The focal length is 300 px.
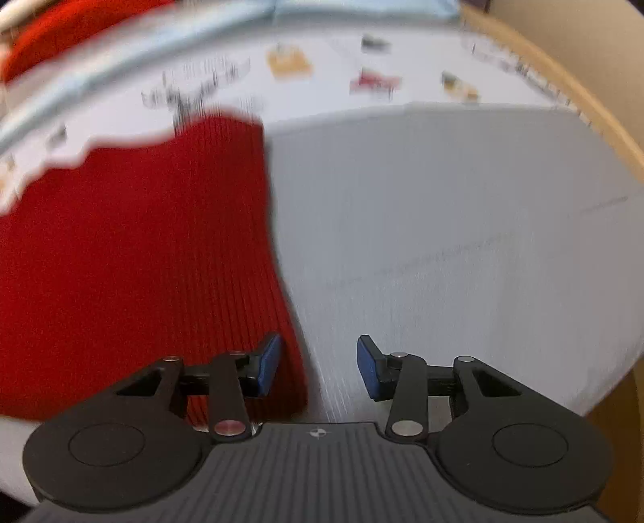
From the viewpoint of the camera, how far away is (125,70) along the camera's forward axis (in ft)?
1.480

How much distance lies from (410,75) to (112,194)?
420 mm

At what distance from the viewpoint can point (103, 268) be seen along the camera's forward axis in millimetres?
203

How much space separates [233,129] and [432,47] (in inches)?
17.75

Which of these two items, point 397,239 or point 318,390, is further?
point 397,239

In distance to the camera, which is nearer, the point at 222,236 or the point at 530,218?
the point at 222,236

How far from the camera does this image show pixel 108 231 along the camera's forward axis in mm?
218

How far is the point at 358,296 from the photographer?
21.8 cm

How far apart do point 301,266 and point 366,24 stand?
1.933 ft

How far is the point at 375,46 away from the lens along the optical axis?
16.43 inches

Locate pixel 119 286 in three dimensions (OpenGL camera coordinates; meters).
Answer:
(-0.152, -0.012, -0.196)

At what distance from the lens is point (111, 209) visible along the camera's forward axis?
228mm

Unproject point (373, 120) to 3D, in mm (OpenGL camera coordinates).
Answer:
(63, 172, -312)

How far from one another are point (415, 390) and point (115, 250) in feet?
0.791

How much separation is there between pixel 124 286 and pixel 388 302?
0.199 meters

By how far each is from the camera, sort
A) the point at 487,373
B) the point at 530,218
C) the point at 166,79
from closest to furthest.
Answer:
the point at 487,373
the point at 530,218
the point at 166,79

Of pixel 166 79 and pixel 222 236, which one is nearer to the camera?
pixel 222 236

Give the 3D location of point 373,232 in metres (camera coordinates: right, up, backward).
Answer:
(0.045, 0.031, -0.242)

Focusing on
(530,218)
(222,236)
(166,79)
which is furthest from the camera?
(166,79)

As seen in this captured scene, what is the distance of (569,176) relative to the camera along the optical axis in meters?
0.279

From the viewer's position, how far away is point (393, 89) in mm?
345

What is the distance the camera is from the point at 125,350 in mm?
163
